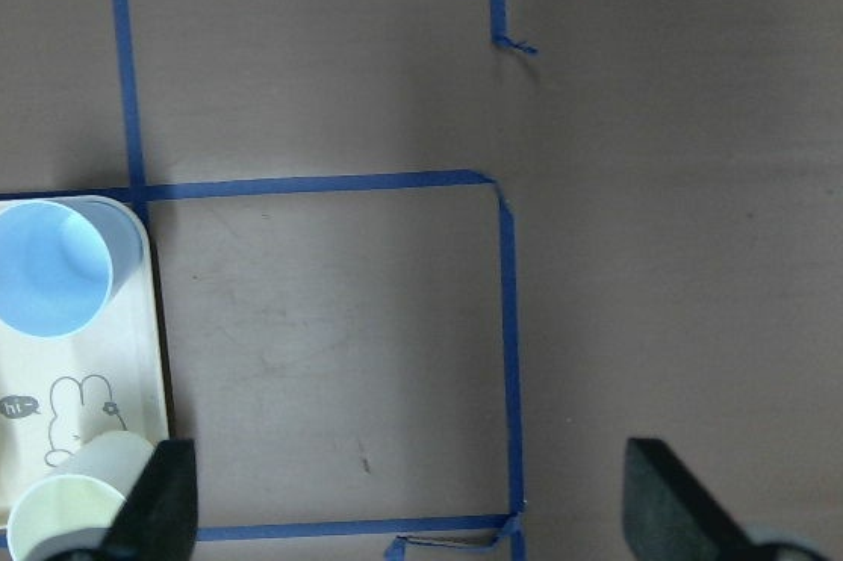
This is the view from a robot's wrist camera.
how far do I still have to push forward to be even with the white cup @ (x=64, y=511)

27.1 cm

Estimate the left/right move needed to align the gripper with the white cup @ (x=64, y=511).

Left 20.6 cm

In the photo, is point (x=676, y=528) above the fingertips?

No

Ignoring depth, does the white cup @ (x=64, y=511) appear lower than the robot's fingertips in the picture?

Yes

